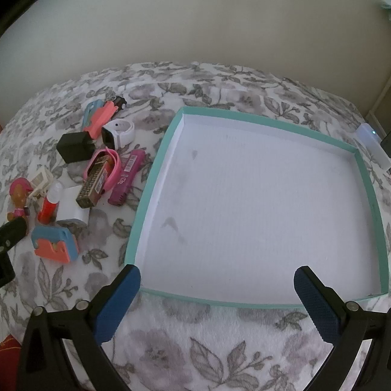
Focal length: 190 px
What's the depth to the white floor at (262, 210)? 0.191 m.
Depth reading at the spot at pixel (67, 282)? 0.158 m.
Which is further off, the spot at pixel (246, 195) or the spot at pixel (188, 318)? The spot at pixel (246, 195).
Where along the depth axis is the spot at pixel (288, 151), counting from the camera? 0.235 m.
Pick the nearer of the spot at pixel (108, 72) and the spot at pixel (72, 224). The spot at pixel (72, 224).
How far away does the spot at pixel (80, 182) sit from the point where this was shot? 0.224 m.
